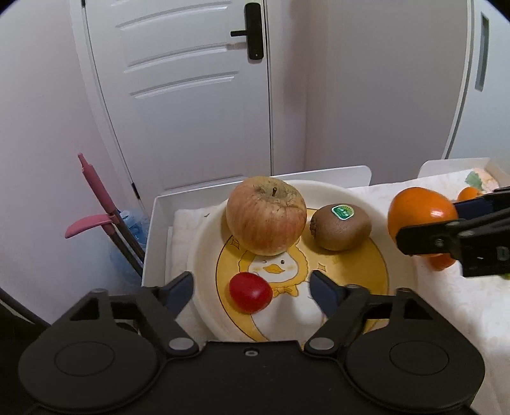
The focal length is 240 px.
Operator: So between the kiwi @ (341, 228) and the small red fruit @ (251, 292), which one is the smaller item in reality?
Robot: small red fruit
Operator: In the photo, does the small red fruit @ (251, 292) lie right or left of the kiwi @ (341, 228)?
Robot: left
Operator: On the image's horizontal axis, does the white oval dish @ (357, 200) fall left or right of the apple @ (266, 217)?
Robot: right
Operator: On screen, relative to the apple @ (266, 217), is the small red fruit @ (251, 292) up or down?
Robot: down
